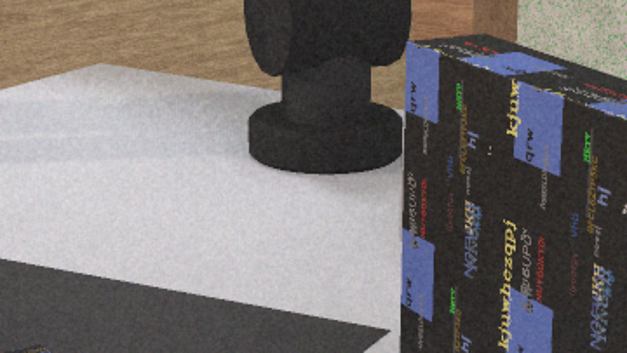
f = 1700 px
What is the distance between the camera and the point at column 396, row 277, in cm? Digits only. 113.7
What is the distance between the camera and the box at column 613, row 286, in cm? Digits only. 78.8
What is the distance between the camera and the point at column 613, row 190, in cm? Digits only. 78.0
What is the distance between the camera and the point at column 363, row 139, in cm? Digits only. 137.3
